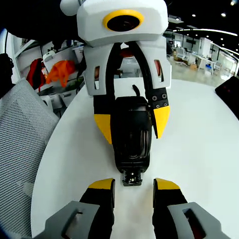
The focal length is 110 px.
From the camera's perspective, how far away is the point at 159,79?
10.9 centimetres

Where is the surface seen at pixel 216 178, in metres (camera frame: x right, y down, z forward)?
(0.162, 0.098, 0.099)

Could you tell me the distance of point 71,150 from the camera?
185 mm

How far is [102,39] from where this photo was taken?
8.5cm

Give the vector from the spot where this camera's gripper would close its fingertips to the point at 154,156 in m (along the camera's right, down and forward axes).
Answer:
(0.037, -0.009, 0.042)

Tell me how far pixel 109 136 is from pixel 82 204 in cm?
9.9

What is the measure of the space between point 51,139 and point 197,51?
5.721 metres

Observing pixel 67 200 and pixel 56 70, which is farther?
pixel 56 70

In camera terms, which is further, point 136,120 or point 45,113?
point 45,113

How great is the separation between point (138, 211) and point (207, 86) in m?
0.550

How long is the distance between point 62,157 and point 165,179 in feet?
0.609

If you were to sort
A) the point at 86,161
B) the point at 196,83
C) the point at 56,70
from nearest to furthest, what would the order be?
the point at 86,161, the point at 196,83, the point at 56,70

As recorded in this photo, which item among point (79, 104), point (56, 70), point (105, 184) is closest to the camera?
point (105, 184)

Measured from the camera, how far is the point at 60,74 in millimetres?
826

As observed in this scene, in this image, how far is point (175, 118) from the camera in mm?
219

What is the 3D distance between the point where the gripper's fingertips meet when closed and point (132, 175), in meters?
0.006

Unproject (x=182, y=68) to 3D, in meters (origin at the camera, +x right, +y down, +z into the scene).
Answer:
(2.036, -1.751, 2.768)

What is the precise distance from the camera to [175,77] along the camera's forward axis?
2.159 m

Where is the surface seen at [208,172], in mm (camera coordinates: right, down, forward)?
(147, 88, 113)

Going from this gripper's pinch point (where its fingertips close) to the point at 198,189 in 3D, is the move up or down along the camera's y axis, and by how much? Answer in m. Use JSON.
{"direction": "down", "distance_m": 0.035}

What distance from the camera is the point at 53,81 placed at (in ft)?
2.963

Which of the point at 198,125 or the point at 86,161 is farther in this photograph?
the point at 198,125

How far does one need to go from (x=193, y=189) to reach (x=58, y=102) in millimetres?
1544

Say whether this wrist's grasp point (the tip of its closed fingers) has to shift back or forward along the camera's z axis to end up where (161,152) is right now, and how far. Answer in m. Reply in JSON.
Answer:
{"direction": "forward", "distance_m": 0.043}

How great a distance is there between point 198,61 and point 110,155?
4.492 metres

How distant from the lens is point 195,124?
0.197 metres

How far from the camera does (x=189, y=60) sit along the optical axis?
9.704ft
